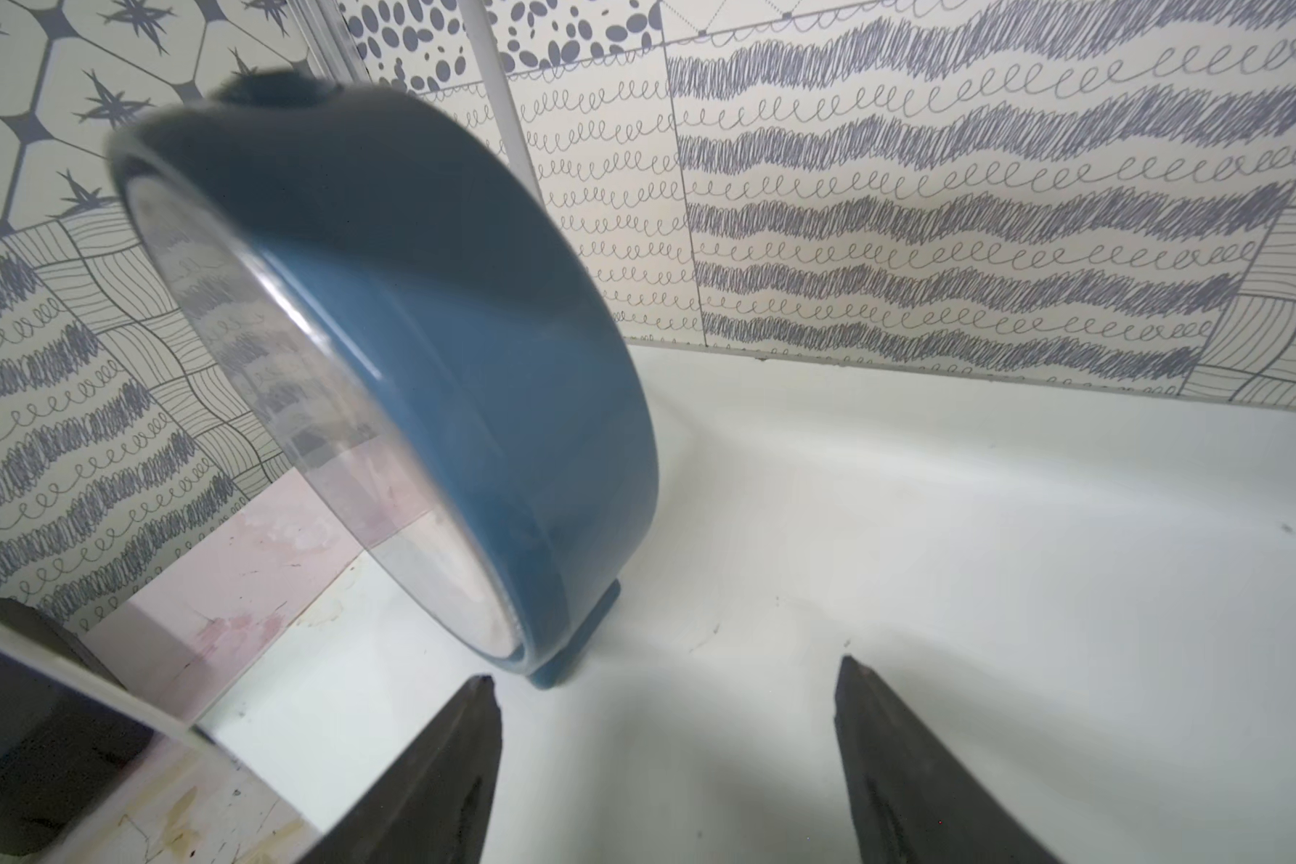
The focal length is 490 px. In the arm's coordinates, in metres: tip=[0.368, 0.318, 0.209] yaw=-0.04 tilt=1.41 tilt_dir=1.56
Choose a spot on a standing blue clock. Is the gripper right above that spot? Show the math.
Standing blue clock: at (427, 353)
Where the gripper would land: below the image
Error right in the image ≈ -0.022 m
Error up in the image ≈ 0.012 m
Image right, in the arm's axes = (cos(yaw), sin(yaw)) = (cos(-0.04), sin(-0.04)) = (0.999, -0.040)
Image up, in the arm's axes = (-sin(yaw), cos(yaw)) = (0.040, 0.999)
Move = error right × image right + error up × image up = -0.022 × (0.999, -0.040) + 0.012 × (0.040, 0.999) = (-0.021, 0.013) m
Goal = tip + move = (0.368, 0.318) + (-0.021, 0.013) = (0.347, 0.331) m
Distance to move = √((-0.021)² + 0.013²) = 0.025 m
Lined up (within 0.02 m)? 0.025 ≥ 0.02, so no
